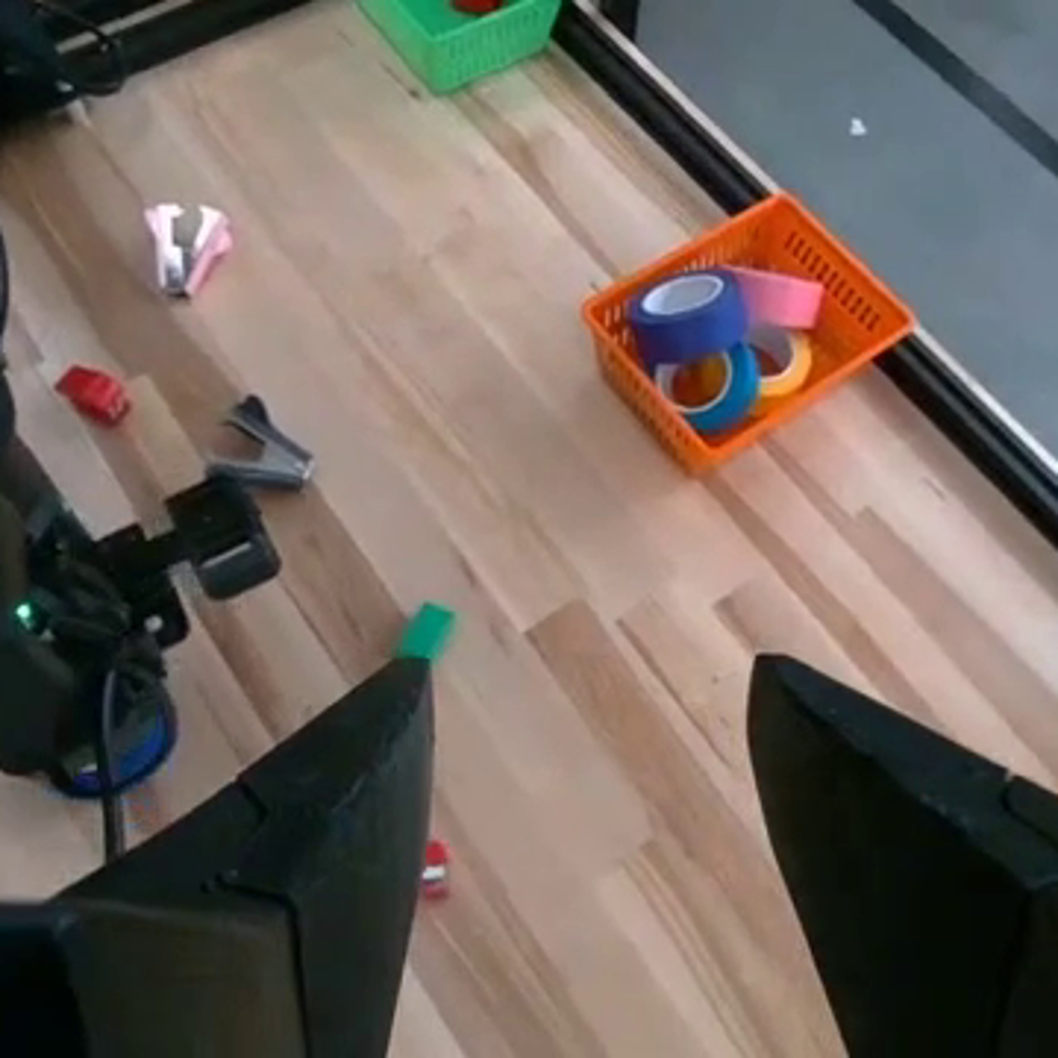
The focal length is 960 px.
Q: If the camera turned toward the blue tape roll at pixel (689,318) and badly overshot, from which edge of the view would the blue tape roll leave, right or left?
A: Left
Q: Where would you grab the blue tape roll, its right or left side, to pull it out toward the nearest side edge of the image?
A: Right
